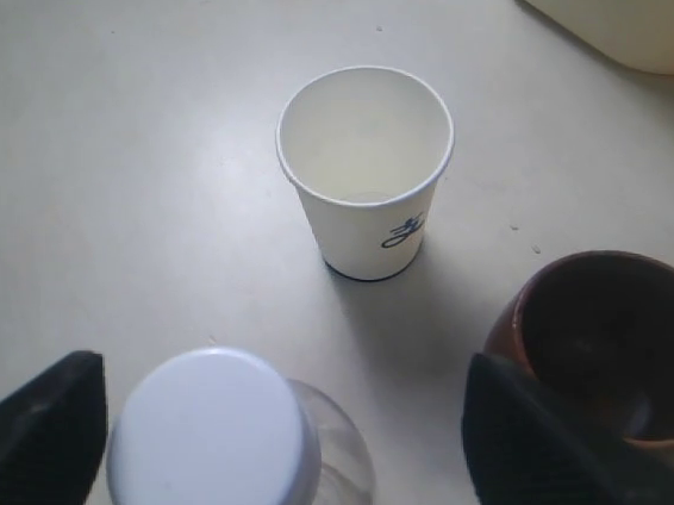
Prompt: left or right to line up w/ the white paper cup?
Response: right

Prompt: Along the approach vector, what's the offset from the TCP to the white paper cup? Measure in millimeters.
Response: about 187 mm

